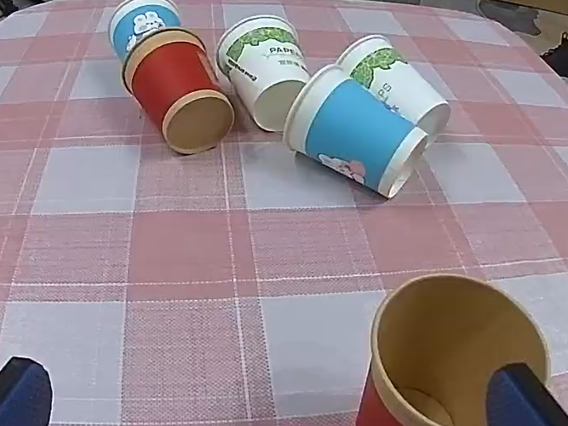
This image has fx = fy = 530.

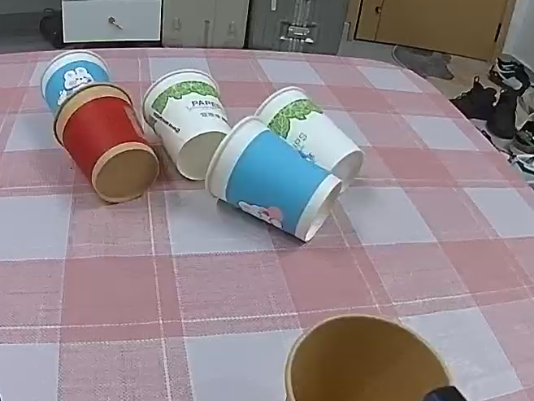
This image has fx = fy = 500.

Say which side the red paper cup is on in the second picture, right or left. Left.
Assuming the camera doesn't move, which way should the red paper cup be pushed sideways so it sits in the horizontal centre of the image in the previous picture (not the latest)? Right.
